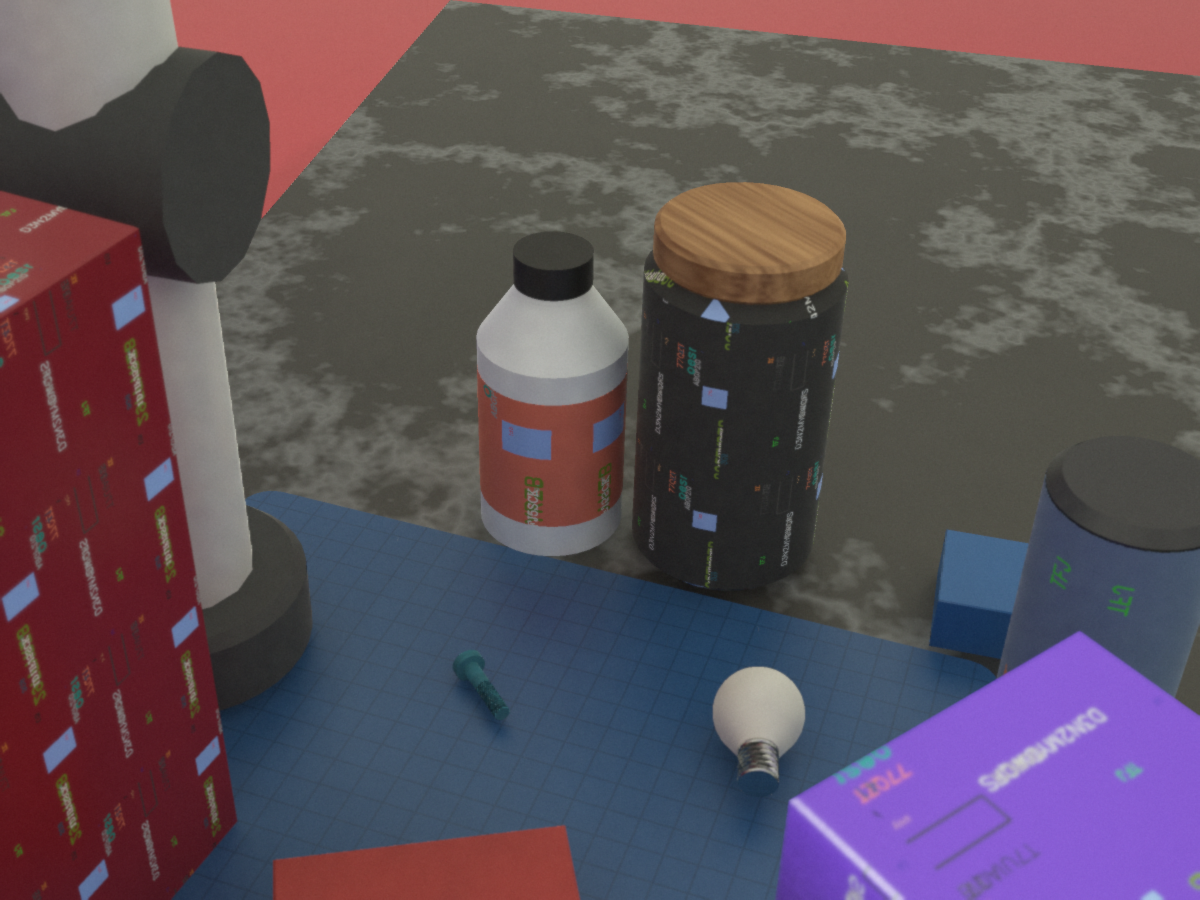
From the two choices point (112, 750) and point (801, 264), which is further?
point (801, 264)

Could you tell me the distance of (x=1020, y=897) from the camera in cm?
24.0

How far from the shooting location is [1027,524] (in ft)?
2.120

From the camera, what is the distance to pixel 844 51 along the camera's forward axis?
1.072 meters

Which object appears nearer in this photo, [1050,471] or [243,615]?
[1050,471]

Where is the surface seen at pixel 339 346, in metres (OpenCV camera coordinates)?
(-0.125, -0.050, 0.746)

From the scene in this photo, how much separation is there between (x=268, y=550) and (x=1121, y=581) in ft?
0.975

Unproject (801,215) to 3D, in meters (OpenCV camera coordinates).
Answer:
(0.072, -0.083, 0.552)

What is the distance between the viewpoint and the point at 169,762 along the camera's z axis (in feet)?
1.505

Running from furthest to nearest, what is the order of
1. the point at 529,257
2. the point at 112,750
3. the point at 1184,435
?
the point at 1184,435 → the point at 529,257 → the point at 112,750

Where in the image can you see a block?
[976,593]

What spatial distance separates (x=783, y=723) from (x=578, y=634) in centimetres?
9.9

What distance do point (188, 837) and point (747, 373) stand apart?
23.9 centimetres

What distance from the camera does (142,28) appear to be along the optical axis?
424mm

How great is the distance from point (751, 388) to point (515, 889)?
0.192 metres

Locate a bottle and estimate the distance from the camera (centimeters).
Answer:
(552, 403), 57.8 centimeters

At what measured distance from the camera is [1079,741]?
0.877 ft

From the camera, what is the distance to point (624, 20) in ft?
3.642

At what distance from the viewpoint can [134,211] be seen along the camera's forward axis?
1.410ft
